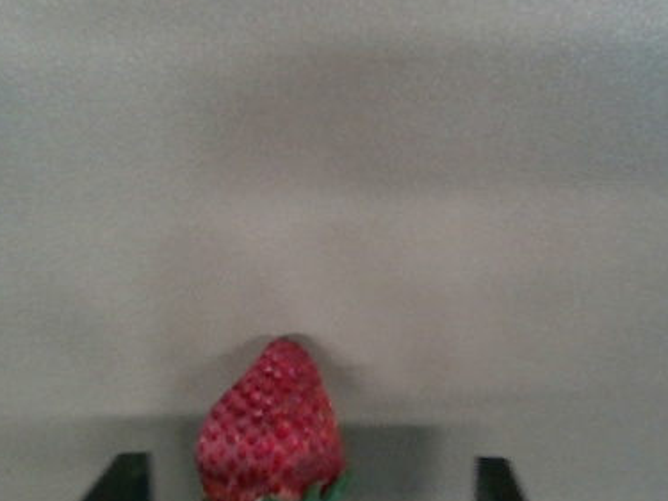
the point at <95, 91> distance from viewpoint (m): 0.14
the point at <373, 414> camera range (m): 0.16
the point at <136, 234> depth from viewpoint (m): 0.15
